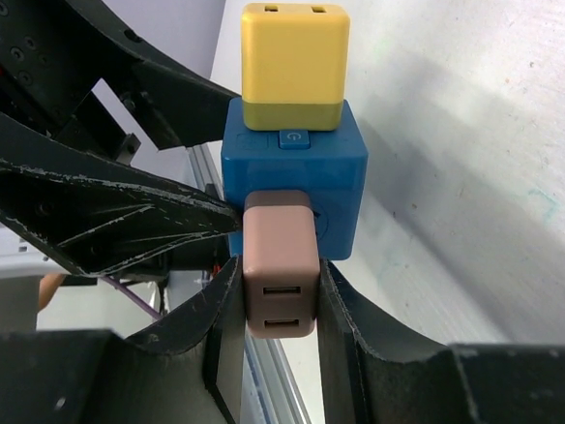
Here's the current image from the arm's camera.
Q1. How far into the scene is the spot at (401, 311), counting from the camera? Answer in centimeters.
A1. ~20.4 cm.

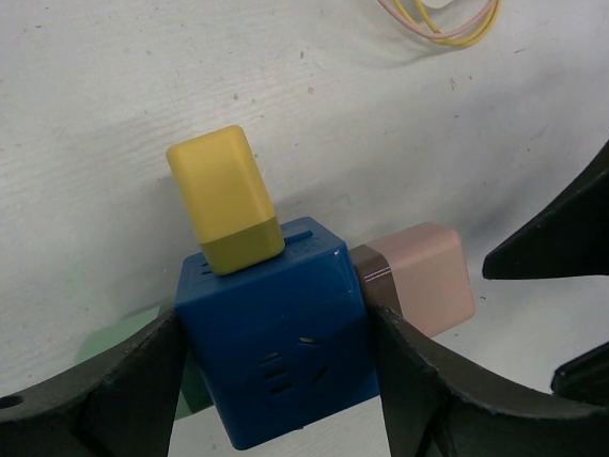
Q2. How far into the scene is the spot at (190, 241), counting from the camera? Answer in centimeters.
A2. ~20.8 cm.

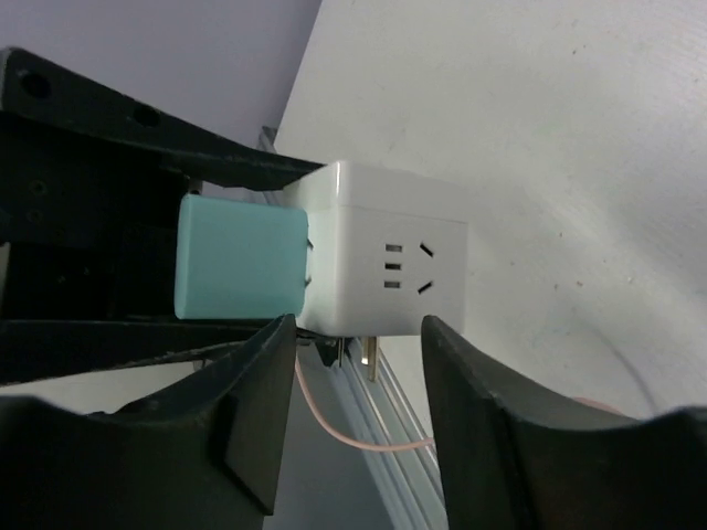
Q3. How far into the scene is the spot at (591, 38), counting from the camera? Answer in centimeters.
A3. ~25.9 cm.

